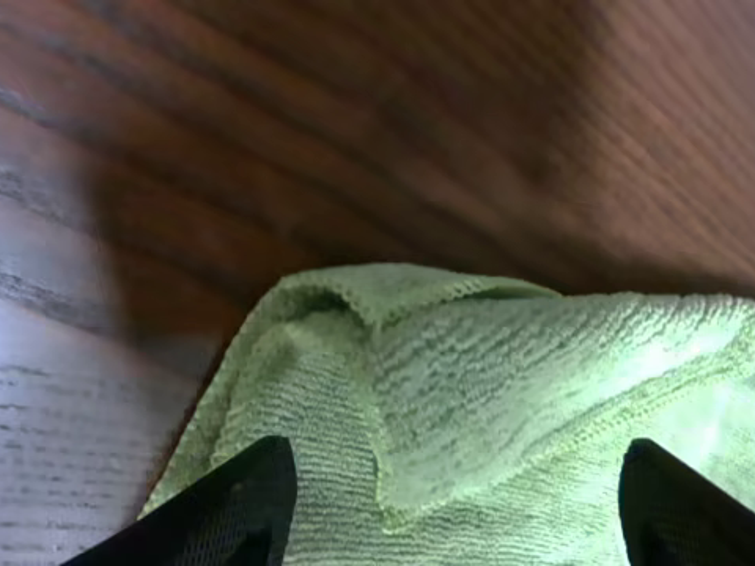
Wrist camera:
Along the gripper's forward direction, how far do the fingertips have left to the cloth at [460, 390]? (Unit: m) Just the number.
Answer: 0.019
